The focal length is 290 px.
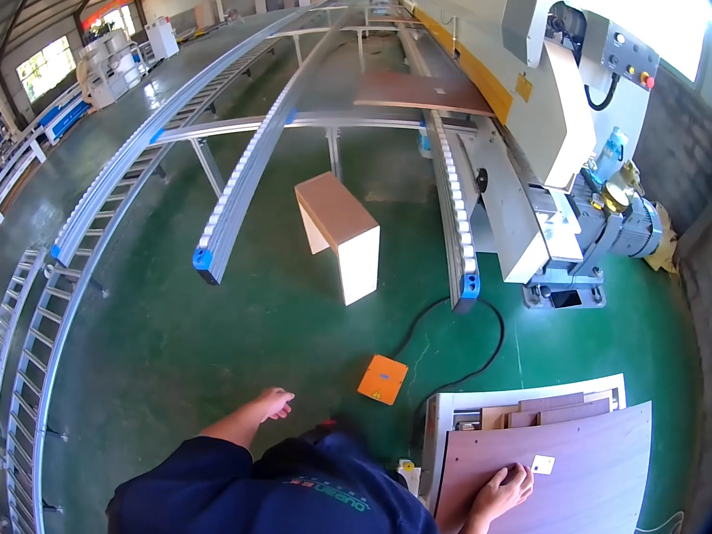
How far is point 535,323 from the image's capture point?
157.4 cm

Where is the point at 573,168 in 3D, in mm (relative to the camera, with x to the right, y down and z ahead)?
(662, -290, 667)

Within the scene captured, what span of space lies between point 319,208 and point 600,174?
124.8cm

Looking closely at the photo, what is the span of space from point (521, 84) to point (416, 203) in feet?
4.073

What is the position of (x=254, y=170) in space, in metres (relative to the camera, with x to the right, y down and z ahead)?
(-0.347, -0.333, 0.930)

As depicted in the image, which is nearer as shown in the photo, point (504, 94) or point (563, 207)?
point (563, 207)

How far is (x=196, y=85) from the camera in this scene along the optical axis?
5.260 feet

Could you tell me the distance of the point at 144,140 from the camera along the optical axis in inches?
48.93

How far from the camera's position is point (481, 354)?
1.494 m

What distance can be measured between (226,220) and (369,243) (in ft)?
2.252

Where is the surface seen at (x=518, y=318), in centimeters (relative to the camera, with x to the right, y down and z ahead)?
(101.0, 32.0, 159.2)

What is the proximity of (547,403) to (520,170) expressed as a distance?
729 millimetres

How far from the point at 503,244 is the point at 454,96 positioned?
2.324ft

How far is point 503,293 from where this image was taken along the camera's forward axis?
165.2cm

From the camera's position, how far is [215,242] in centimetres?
73.2

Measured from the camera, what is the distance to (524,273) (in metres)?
0.928

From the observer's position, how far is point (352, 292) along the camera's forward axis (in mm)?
1522

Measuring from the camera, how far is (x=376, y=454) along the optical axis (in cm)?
120.2

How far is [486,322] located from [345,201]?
1071 mm
